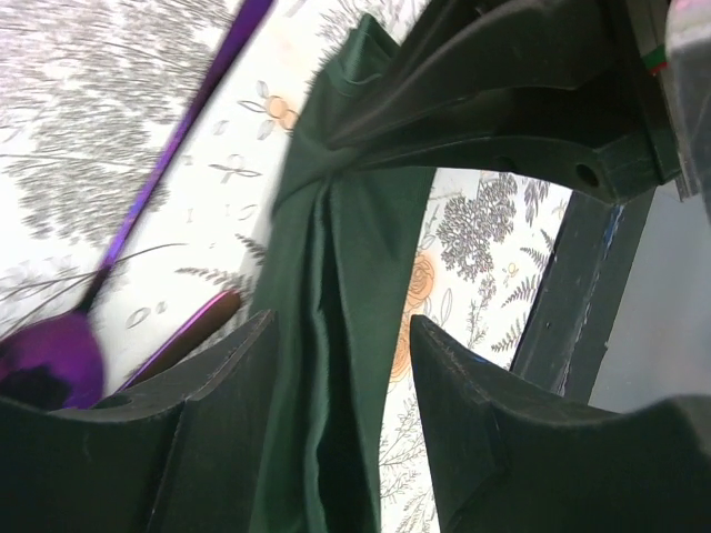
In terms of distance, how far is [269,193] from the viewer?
0.627 ft

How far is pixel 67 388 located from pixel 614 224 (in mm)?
417

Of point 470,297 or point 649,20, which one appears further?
point 470,297

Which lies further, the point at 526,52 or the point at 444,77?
the point at 444,77

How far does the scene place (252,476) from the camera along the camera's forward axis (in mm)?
113

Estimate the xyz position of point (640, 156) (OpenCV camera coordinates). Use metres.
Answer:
(0.075, -0.029, 0.110)

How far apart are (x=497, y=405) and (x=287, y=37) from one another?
179 millimetres

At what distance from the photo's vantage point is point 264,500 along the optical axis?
188 millimetres

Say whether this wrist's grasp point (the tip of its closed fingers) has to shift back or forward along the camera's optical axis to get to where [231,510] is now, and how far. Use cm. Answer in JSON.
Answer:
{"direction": "back", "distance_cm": 5.7}

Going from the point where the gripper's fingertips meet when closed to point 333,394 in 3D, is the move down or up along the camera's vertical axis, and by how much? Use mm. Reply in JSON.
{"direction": "down", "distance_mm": 40}

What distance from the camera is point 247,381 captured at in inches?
4.15

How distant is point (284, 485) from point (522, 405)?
152 millimetres

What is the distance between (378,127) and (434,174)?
9.4 cm

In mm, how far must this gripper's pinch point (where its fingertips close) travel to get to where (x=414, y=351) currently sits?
27

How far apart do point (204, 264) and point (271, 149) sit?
2.27 inches

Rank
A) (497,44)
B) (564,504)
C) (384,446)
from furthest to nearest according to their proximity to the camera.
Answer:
1. (384,446)
2. (497,44)
3. (564,504)

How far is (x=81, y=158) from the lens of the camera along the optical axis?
149mm

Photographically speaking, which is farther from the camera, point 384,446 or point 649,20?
point 384,446

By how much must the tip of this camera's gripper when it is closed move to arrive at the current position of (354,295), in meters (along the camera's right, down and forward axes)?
(0.005, -0.006, 0.059)

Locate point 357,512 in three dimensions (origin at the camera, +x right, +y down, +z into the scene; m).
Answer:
(0.005, 0.119, 0.212)

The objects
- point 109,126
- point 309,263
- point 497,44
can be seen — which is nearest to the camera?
point 497,44

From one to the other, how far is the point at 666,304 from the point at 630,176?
45.7 cm

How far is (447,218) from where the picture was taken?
25.8 cm

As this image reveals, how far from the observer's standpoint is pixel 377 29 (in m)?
0.210

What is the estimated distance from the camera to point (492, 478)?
0.213 ft

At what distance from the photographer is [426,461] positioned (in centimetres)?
26.3

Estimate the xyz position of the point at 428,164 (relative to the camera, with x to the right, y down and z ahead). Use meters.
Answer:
(0.031, -0.041, 0.168)
